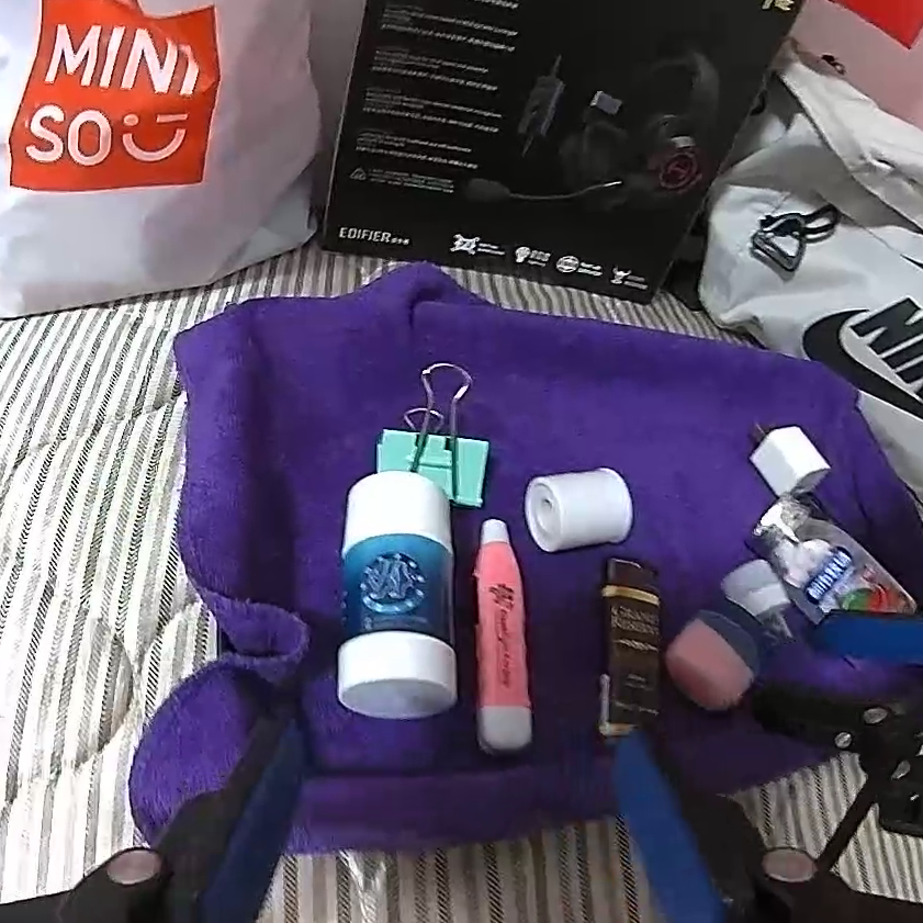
If a divider is placed between the dark brown tube and the white-blue bottle at (397, 594), on which side of it in the image does the white-blue bottle at (397, 594) end up, left or right?
(a) right
(b) left

(b)

If this photo were flipped top-to-bottom, which side of the mint binder clip would the dark brown tube be on: right or left?
(a) left
(b) right

(b)

Cropping in from just one edge, from which edge, top or bottom, would the mint binder clip survive longer than the dark brown tube?
(a) bottom
(b) top

(a)

Which side of the mint binder clip needs a block so the white roll can't slide sideways into it, right or left, from the camera's view?
(a) left
(b) right

(b)

For a loop over y counting up from 0 in top-left-origin pixel coordinates, which is reached first, the mint binder clip or the dark brown tube?
(a) the dark brown tube
(b) the mint binder clip

(b)

